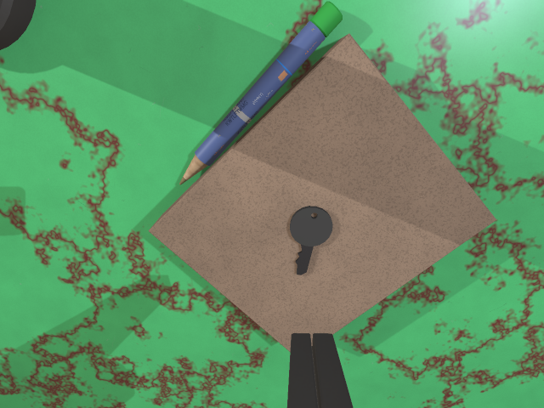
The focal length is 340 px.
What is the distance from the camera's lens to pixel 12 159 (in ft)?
0.762

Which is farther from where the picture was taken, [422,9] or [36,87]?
[36,87]

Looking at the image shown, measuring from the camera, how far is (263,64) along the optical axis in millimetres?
207

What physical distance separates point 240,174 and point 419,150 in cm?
10.3

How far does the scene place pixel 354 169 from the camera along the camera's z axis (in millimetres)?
198

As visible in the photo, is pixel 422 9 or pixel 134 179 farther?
pixel 134 179

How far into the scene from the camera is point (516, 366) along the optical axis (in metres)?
0.286

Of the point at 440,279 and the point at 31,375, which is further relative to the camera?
the point at 31,375

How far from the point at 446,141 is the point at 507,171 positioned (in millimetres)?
48

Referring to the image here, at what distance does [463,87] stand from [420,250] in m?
0.104

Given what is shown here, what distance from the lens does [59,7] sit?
0.199 metres

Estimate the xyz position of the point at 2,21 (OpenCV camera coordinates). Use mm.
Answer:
(-147, -100, 186)

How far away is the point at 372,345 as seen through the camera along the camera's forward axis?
0.925 feet

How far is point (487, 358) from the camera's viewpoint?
0.284m

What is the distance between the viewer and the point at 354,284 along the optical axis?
0.225 meters

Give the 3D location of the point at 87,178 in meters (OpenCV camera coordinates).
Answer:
(-0.128, -0.017, 0.236)

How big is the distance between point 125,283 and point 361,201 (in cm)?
19.0
